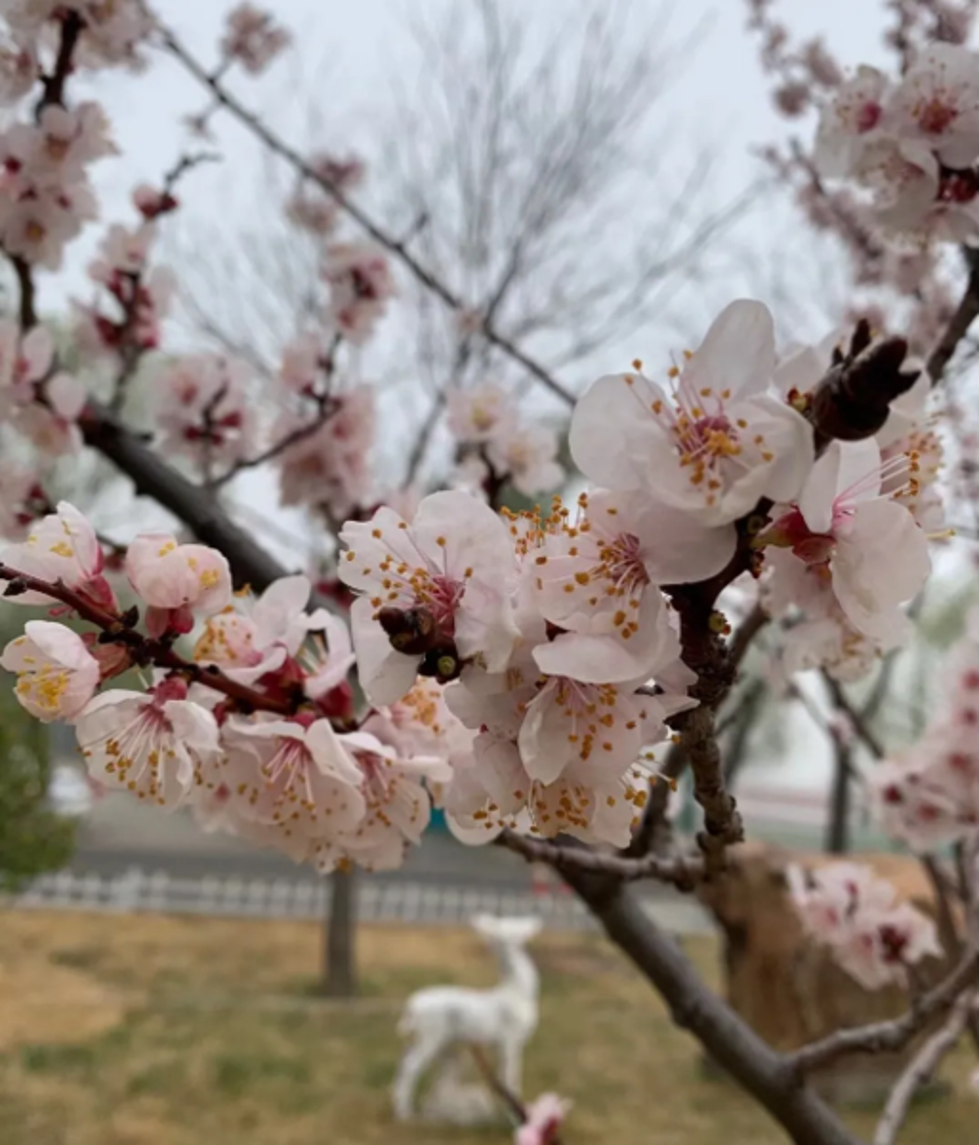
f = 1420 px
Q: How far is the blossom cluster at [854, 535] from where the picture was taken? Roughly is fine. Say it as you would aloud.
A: twenty centimetres
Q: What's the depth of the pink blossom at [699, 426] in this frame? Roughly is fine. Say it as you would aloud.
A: nineteen centimetres
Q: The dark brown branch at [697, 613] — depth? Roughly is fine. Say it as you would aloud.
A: nineteen centimetres
